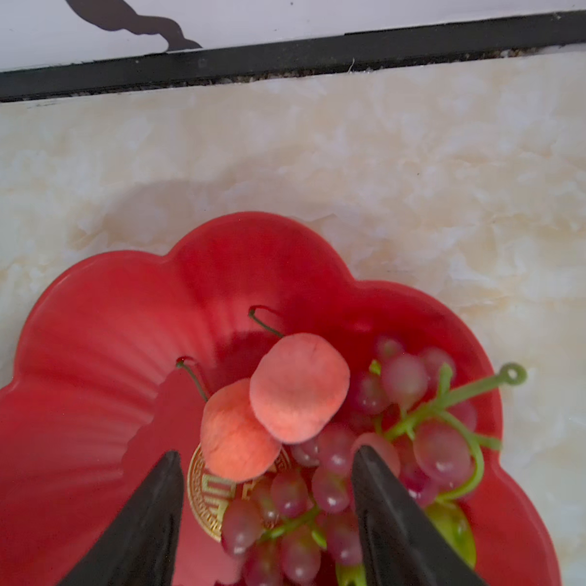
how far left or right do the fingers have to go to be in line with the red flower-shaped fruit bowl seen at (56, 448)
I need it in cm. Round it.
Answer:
11 centimeters to the left, approximately.
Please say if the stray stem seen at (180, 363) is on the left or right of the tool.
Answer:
Left for the stray stem seen at (180, 363).
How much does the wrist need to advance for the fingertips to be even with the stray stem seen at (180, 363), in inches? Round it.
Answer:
Roughly 3 inches.
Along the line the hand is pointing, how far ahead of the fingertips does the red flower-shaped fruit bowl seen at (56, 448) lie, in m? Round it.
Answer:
About 0.06 meters along the axis.
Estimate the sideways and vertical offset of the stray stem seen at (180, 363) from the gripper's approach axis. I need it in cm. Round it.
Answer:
You'd move 5 centimeters to the left and 4 centimeters down.
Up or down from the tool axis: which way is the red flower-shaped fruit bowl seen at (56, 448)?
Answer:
Move down.
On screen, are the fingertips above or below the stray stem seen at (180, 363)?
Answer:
The fingertips appear below the stray stem seen at (180, 363) in the frame.
